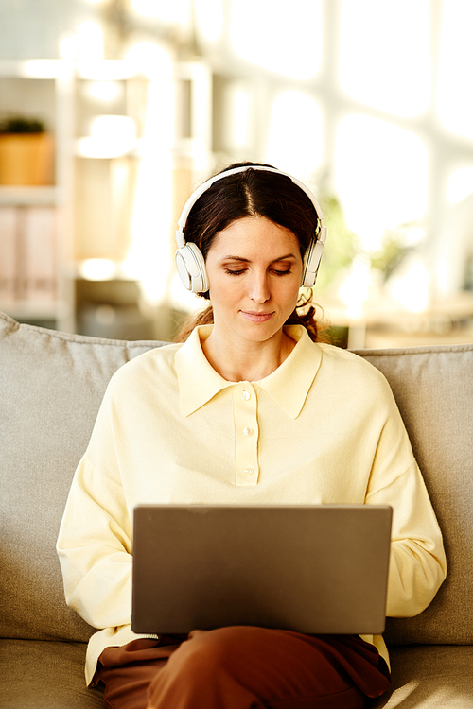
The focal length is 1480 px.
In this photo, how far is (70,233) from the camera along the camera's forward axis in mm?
6727

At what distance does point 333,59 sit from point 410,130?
1.69ft

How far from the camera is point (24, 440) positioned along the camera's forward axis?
2.63 metres

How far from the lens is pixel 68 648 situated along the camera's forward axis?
98.8 inches

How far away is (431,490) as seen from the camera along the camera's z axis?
8.50 feet

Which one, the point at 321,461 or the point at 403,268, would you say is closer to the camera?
the point at 321,461

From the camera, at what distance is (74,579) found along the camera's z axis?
2.34 m

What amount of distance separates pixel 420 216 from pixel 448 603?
494 cm

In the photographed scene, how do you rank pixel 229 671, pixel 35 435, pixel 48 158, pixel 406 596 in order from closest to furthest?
pixel 229 671 → pixel 406 596 → pixel 35 435 → pixel 48 158

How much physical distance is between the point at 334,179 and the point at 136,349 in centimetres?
458

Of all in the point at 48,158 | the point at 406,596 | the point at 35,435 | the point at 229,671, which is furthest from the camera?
the point at 48,158

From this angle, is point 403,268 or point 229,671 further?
point 403,268

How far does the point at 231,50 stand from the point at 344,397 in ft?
16.2

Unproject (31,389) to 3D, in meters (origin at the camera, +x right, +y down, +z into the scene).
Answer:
(-0.37, 0.06, 2.69)

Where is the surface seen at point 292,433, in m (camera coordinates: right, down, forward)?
(0.09, 0.13, 2.36)

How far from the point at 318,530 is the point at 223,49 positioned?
5646mm

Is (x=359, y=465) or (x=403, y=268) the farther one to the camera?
(x=403, y=268)

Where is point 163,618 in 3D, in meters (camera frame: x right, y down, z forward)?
(-0.09, 0.32, 1.78)

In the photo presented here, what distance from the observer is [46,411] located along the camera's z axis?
2.66m

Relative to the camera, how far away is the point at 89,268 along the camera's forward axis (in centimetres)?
690

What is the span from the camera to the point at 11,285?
22.1 feet

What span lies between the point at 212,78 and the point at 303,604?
5.55 m

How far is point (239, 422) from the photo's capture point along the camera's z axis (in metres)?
2.37
